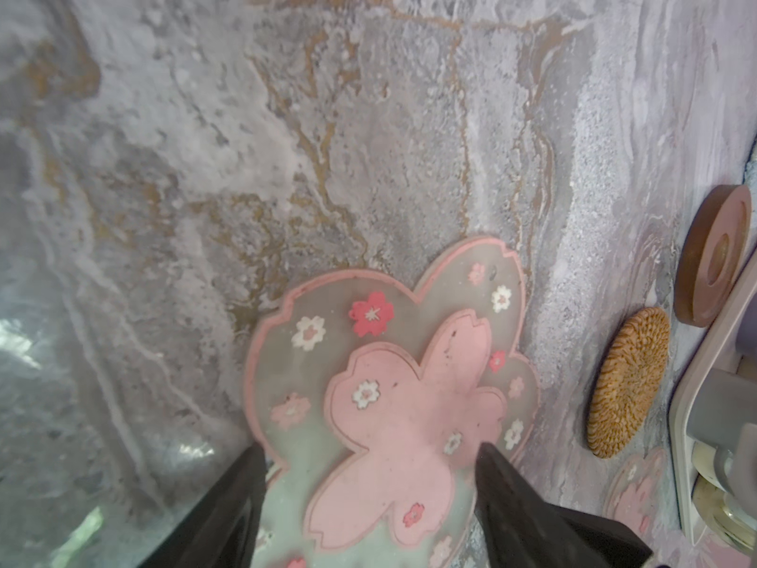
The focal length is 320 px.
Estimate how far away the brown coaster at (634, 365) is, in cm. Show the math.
Actual size ≈ 10.5 cm
Edges: (599, 457), (656, 307)
Size in pixels = sqrt((656 - 599)^2 + (457 - 307)^2) = 160 px
Depth = focal length * actual size / size in pixels = 320 * 10.5 / 160 = 21.0 cm
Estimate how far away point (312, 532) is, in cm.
11.2
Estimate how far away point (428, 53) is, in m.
0.098
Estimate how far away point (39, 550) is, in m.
0.073
